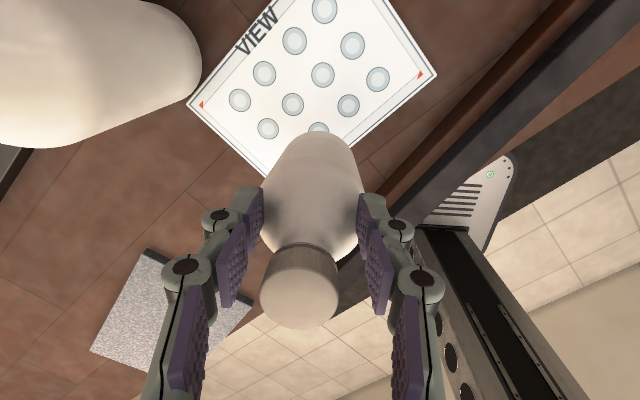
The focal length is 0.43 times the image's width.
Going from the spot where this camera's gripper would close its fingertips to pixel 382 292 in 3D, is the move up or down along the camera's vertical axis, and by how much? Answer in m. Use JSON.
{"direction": "down", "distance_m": 0.020}

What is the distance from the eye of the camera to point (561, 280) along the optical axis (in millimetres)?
1429

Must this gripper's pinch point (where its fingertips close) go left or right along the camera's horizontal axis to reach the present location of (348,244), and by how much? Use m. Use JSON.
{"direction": "right", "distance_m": 0.021}

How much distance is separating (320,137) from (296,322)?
5.88 inches

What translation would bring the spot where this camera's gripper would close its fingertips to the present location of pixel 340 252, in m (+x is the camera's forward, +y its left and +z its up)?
(0.008, -0.016, -0.015)

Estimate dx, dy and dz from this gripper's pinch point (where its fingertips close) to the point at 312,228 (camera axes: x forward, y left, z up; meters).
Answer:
(-0.007, -0.002, -0.001)

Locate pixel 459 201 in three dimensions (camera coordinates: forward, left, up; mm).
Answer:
(935, -454, -5)

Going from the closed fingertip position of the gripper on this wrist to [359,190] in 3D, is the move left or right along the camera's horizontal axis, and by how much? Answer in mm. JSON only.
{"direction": "right", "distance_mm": 28}

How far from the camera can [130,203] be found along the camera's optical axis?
0.383 meters

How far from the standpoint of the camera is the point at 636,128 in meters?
1.056

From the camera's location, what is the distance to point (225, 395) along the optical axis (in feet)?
6.554

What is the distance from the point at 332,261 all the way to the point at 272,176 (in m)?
0.067

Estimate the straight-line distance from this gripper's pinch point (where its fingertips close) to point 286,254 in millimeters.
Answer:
31

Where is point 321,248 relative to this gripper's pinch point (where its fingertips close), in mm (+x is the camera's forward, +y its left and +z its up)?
(-23, -6, -7)

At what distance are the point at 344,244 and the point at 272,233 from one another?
0.122 ft

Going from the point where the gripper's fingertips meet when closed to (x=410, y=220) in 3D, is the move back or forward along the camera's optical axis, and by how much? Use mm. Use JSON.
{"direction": "forward", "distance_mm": 184}

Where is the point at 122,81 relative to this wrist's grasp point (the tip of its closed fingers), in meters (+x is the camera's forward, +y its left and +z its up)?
(0.040, 0.118, 0.086)

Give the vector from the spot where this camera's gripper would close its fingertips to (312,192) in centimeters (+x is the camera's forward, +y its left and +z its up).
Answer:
(0.6, -0.1, 1.6)

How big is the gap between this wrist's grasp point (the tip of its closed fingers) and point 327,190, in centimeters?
2.2

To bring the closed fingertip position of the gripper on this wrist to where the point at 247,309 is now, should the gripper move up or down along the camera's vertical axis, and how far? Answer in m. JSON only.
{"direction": "down", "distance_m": 0.162}
